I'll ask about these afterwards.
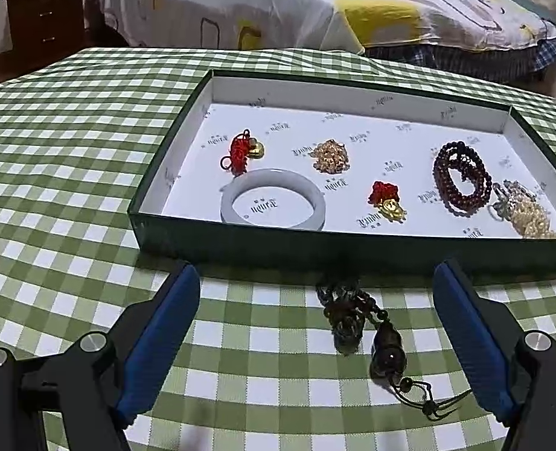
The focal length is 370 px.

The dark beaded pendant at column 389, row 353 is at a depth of seventeen centimetres.
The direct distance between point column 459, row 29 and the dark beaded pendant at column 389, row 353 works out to eighty-five centimetres.
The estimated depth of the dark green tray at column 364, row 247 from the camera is twenty centimetres.
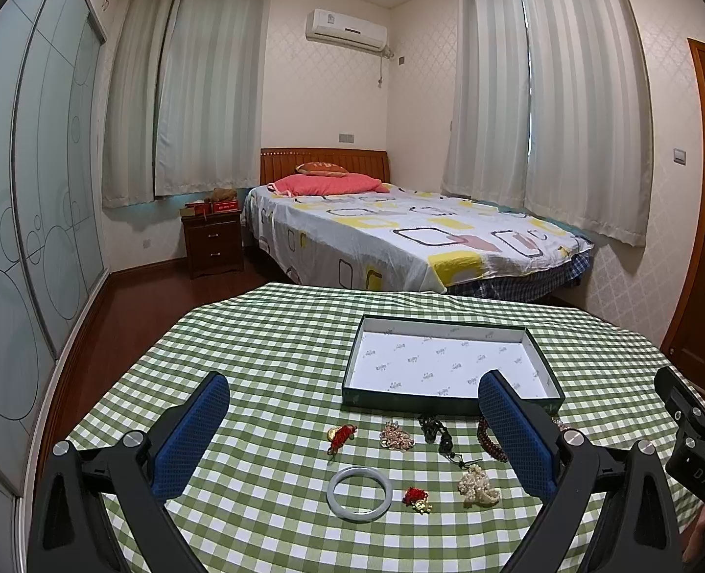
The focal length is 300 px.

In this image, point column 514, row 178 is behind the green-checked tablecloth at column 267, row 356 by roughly one hundred twenty-nine centimetres.
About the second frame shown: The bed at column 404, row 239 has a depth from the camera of ninety-nine centimetres.
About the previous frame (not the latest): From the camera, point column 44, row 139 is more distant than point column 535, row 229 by eight centimetres.
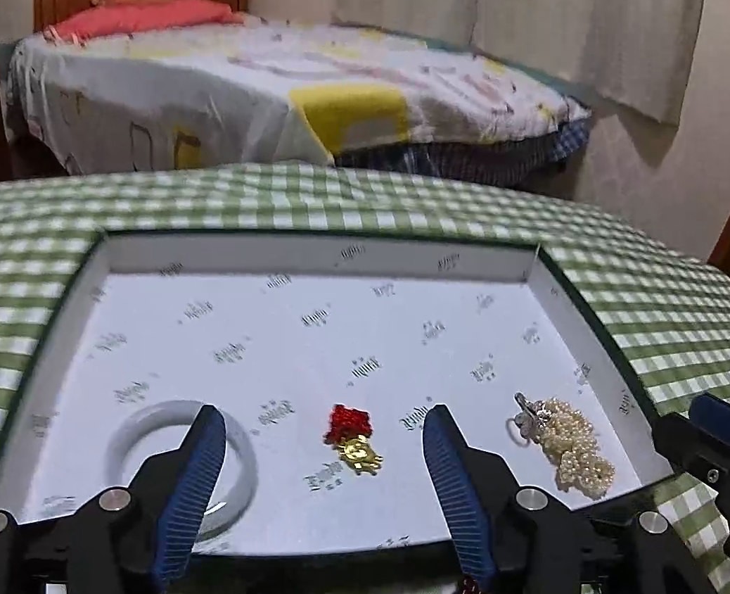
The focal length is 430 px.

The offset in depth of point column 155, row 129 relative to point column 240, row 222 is thirty-three centimetres.
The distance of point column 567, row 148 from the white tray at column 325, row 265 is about one hundred thirty-eight centimetres.
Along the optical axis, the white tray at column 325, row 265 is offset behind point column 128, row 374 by ten centimetres.
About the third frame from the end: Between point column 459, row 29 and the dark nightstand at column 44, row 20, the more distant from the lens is the dark nightstand at column 44, row 20.
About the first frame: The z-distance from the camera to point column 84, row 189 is twenty-six centimetres.
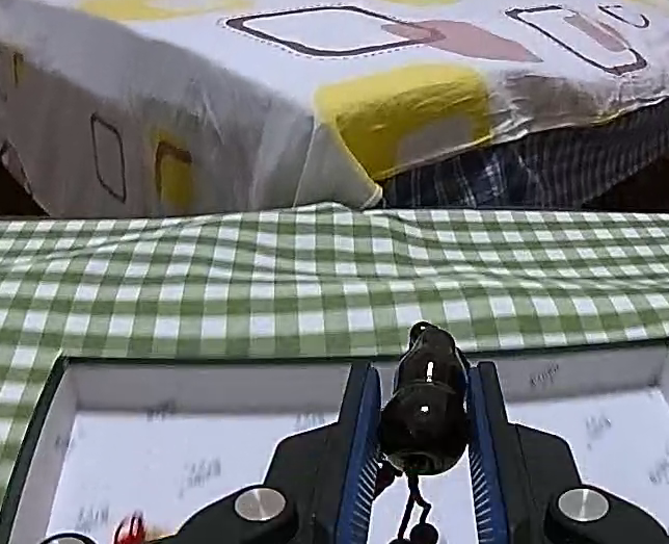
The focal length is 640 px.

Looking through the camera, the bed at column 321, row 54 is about sixty-five centimetres away.
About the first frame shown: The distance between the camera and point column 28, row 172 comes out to twenty-seven centimetres.
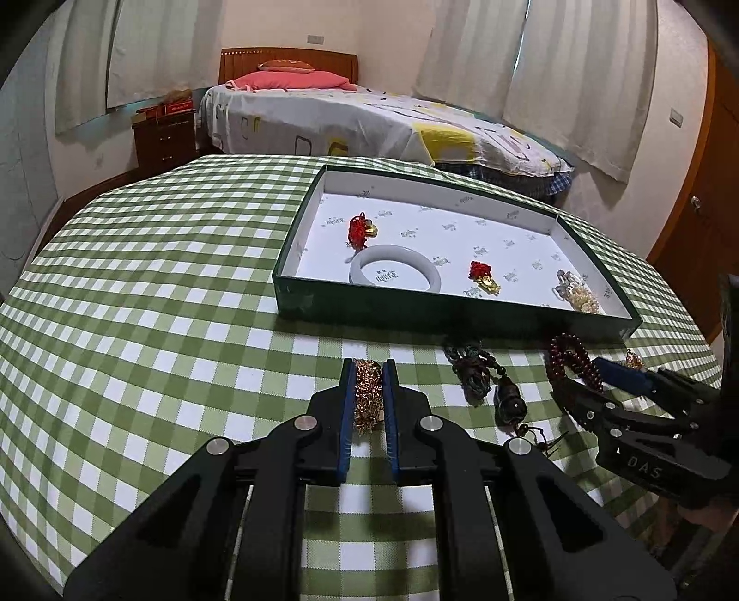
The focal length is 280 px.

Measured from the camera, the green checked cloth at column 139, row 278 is eighteen centimetres away.
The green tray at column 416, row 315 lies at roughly seventeen centimetres from the camera.
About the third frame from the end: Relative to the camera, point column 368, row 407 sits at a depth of twenty-two centimetres.
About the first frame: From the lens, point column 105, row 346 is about eight centimetres away.
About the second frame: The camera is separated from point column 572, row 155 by one hundred thirty-seven centimetres.
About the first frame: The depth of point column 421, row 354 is eighteen centimetres.
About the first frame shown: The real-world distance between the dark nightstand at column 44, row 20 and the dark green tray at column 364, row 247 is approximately two hundred sixteen centimetres.
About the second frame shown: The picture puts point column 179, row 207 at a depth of two hundred seventeen centimetres.
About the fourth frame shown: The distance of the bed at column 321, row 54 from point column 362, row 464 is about sixty-one centimetres.
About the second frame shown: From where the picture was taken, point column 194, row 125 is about one hundred ninety-three centimetres away.
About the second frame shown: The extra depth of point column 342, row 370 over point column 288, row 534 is twenty-six centimetres.
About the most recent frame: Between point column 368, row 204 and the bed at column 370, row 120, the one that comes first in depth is point column 368, row 204.
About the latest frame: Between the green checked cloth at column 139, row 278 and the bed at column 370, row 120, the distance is fifty-eight centimetres.
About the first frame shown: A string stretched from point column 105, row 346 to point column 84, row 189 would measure twenty-two centimetres.
